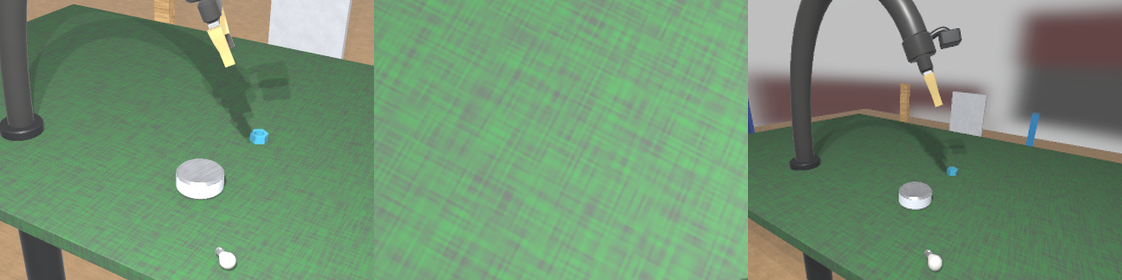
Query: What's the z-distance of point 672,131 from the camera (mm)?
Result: 405 mm.
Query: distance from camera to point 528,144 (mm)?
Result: 388 mm.
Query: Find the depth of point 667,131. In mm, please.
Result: 404 mm.
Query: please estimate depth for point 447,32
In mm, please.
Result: 402 mm.
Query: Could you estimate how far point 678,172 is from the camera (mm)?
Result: 397 mm.
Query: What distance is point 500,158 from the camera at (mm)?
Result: 382 mm.
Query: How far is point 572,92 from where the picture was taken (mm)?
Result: 402 mm.
